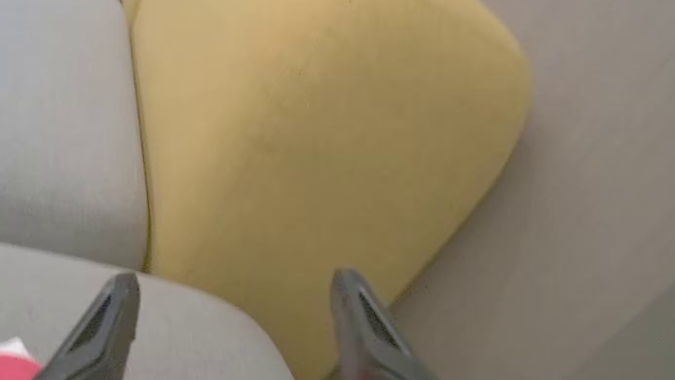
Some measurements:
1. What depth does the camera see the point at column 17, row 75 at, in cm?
54.7 centimeters
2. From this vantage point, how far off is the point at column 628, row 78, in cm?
53.8 centimeters
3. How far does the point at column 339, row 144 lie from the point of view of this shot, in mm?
464 millimeters
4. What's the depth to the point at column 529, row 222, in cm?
56.5 centimeters
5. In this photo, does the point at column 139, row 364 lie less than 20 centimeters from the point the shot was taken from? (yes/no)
no
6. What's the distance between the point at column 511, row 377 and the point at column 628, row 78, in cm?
31.2 centimeters
